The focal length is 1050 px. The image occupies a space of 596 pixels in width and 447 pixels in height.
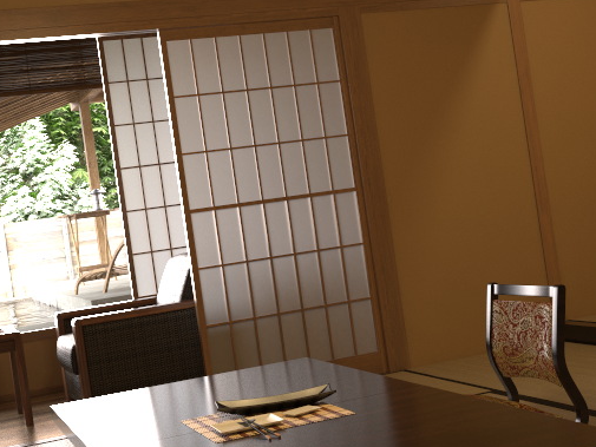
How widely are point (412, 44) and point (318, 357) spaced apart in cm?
393

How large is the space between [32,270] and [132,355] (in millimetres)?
7441

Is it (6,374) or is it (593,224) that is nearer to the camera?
(593,224)

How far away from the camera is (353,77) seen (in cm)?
562

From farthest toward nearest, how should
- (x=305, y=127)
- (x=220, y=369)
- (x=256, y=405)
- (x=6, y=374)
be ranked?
1. (x=305, y=127)
2. (x=220, y=369)
3. (x=6, y=374)
4. (x=256, y=405)

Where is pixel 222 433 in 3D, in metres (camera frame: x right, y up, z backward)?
(-0.20, -0.56, -2.79)

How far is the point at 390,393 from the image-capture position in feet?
10.2

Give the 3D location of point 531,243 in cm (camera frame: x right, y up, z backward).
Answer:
(132, -11, -596)

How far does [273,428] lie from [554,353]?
4.18 ft

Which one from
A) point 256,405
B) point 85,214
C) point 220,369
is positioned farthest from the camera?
point 85,214

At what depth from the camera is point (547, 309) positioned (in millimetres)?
3728

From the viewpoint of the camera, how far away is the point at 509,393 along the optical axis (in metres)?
4.09

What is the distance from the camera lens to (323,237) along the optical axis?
9121 mm

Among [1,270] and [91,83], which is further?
[1,270]

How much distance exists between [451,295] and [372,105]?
1.13 m

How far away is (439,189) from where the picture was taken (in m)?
5.78

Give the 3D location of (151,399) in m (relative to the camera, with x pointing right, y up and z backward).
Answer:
(-0.50, -0.60, -3.59)

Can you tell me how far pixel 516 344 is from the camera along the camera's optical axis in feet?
12.9

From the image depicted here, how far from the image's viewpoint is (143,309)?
5542mm

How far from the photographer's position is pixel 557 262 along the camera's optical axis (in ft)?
19.7

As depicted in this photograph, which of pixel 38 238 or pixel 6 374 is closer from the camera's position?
pixel 6 374

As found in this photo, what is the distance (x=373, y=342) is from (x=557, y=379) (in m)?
5.54

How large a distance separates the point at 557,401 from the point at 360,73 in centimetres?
214
